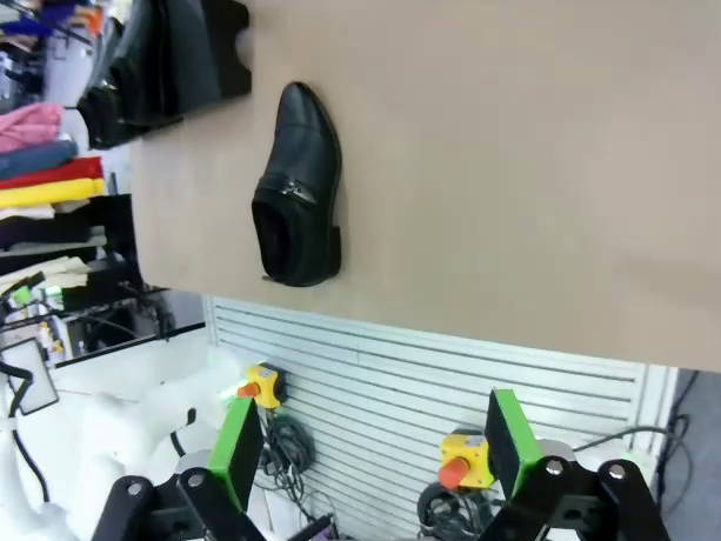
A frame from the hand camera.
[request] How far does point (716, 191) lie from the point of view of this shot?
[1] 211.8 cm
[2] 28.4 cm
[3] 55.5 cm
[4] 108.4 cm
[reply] 2
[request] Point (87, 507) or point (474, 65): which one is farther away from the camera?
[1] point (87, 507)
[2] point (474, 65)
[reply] 1
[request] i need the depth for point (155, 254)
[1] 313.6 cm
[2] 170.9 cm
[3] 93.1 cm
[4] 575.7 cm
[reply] 3
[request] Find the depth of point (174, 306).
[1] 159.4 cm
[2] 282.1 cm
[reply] 2
